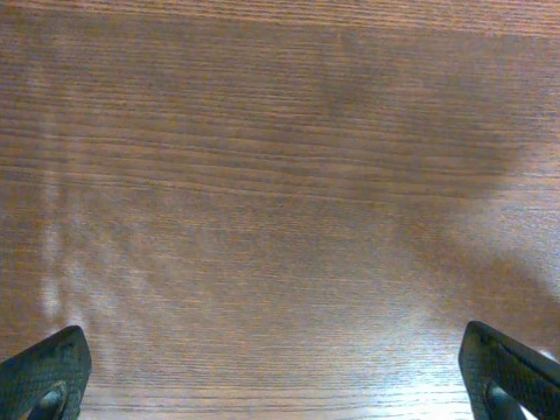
### What's the distance to the point at x=483, y=120 from the camera position? No need to be exact.
233 millimetres

### Camera-wise, the point at x=394, y=400 or the point at x=216, y=29, which is closer?
the point at x=216, y=29

### Is the camera more than 200 millimetres away from the point at x=348, y=376?
yes

### Determine the distance from the point at x=483, y=120 to the point at x=88, y=67. No need to be exact.
243 millimetres

### What is the depth value of the point at x=184, y=296? No need to be exact.
254 millimetres

### Find the distance between the point at x=88, y=67 and the camera. No need to be exact.
226 millimetres

